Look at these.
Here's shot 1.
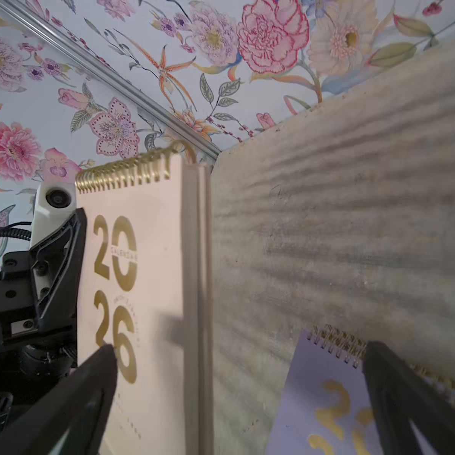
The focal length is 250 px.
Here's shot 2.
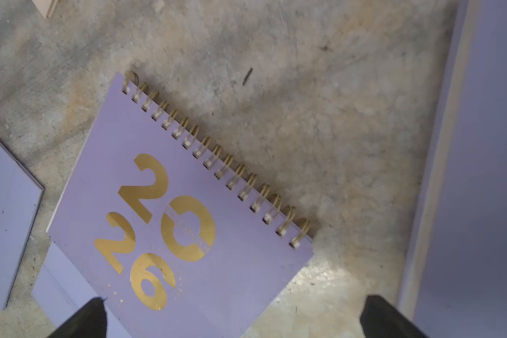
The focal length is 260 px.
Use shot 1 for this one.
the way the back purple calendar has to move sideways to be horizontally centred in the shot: left.
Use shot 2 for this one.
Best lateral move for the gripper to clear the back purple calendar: right.
